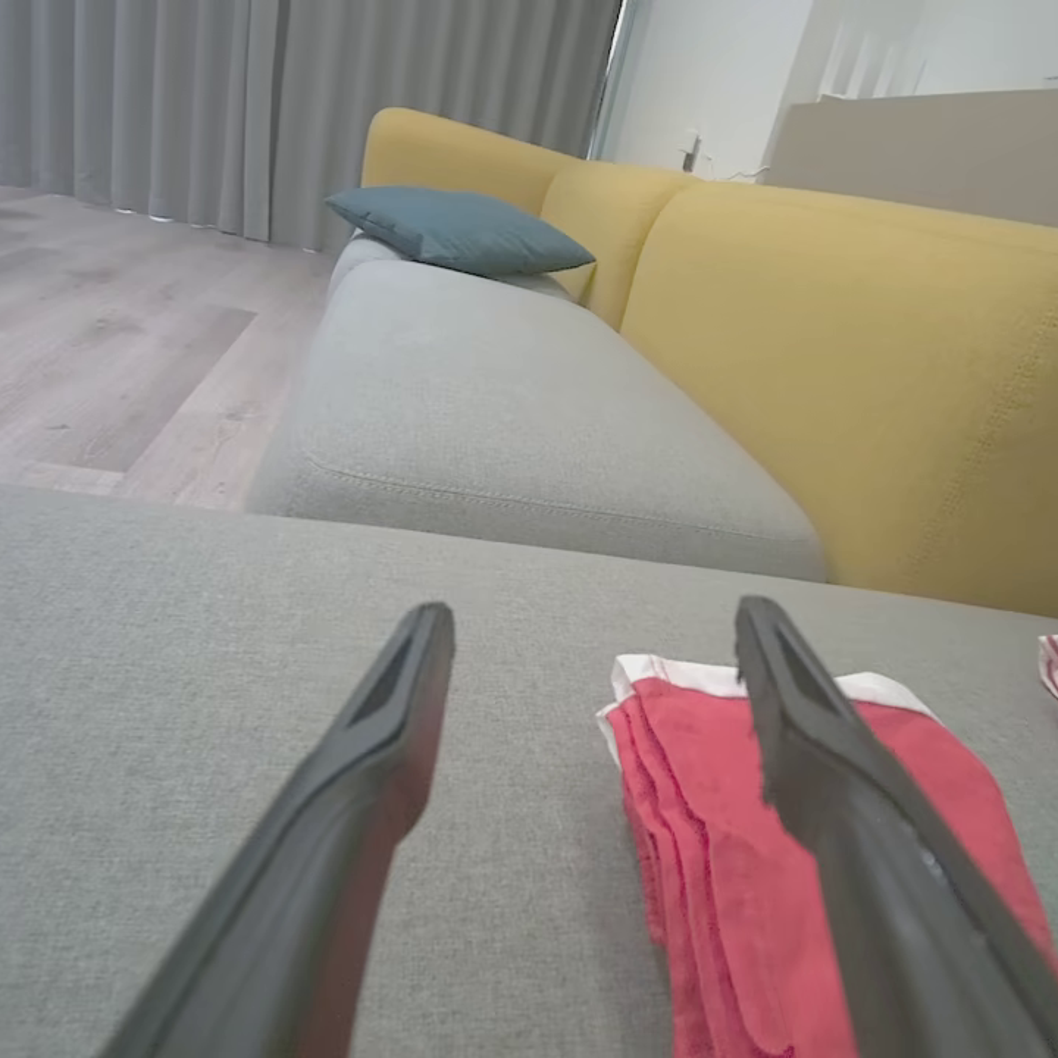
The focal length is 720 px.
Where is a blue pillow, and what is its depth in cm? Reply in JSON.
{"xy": [454, 229], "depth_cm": 157.6}
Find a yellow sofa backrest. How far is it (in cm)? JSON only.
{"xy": [964, 369], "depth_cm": 67.0}
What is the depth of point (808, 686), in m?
0.087
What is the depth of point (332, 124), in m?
3.194
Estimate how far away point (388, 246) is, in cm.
165.3
